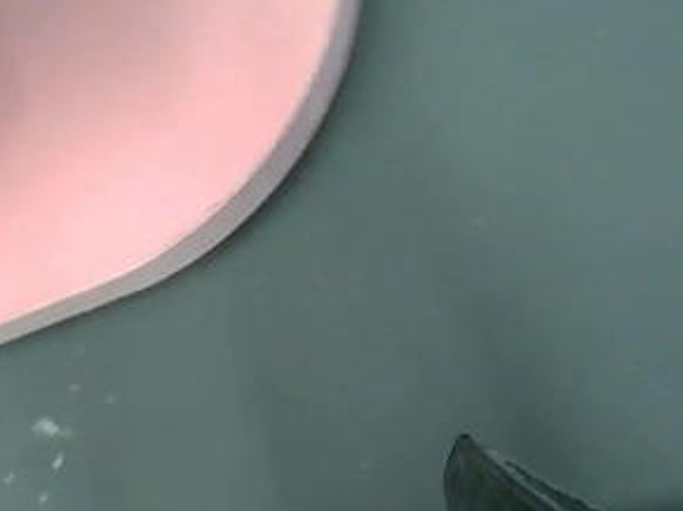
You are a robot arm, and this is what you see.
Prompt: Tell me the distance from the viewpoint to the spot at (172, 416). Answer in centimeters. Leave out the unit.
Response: 25.5

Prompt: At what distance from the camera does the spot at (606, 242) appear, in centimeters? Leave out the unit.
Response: 23.5

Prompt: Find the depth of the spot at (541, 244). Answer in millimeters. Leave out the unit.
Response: 239

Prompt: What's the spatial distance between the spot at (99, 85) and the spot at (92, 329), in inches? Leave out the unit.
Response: 2.8

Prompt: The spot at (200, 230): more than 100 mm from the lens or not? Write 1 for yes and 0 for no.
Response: 1

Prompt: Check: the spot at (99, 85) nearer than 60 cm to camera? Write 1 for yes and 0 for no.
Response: 1

